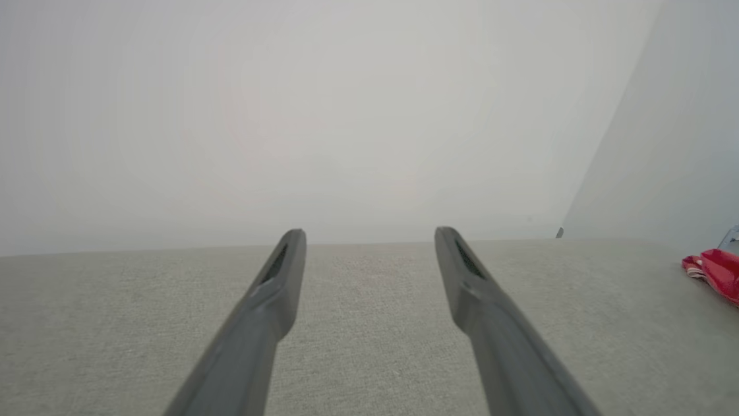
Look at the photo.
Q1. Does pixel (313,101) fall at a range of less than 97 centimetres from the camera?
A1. yes

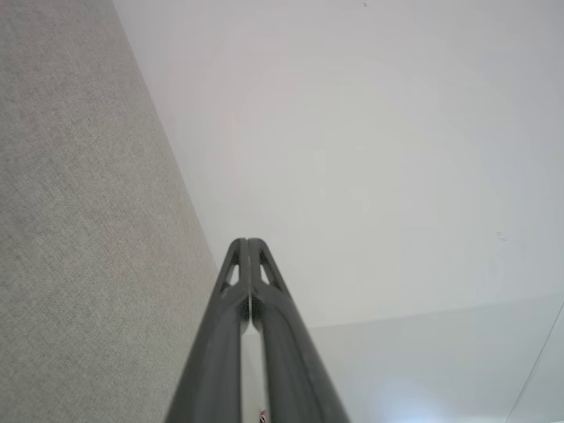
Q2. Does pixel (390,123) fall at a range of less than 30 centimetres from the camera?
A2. no

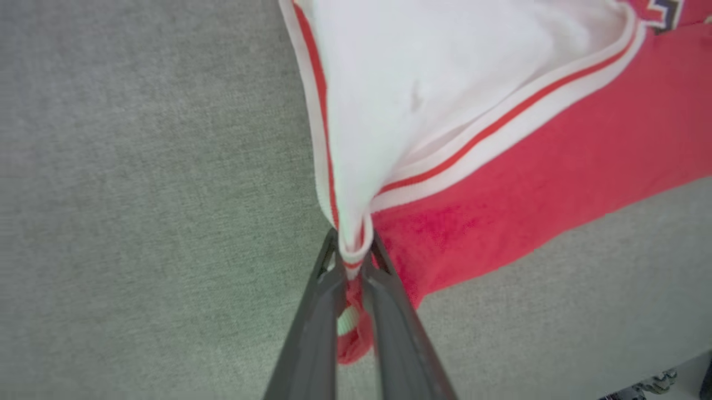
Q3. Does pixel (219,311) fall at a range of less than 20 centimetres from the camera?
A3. yes

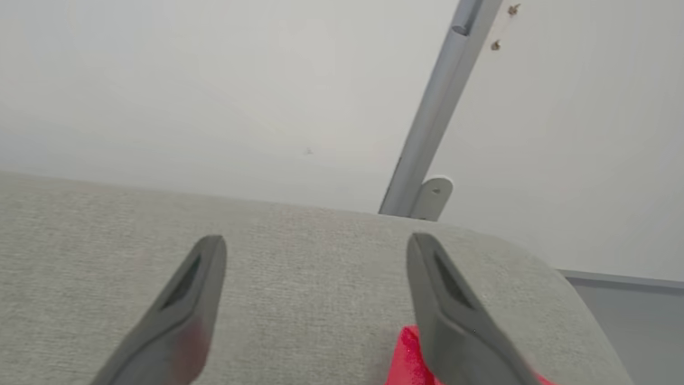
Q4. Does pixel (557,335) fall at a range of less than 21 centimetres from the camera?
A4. no

